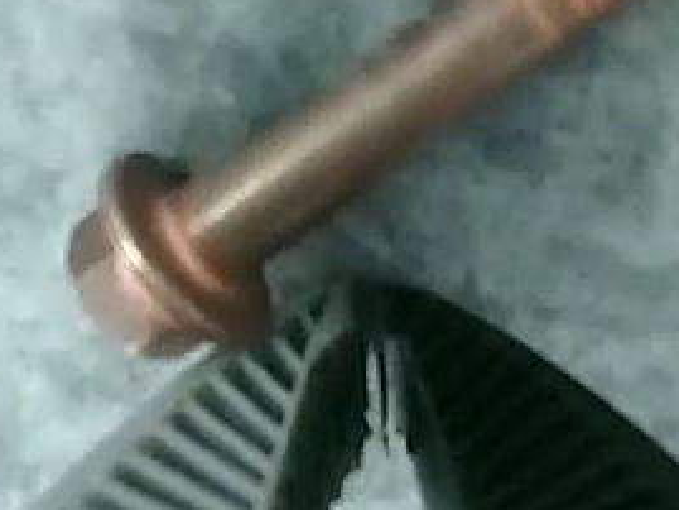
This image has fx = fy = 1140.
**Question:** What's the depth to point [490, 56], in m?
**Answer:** Close to 0.101 meters.

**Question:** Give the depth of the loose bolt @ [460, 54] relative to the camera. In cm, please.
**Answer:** It's roughly 10.2 centimeters from the lens.

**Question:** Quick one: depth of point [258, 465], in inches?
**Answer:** Looks like 4.0 inches.

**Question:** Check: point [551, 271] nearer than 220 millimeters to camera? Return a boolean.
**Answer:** True

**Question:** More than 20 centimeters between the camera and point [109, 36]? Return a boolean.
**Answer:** False

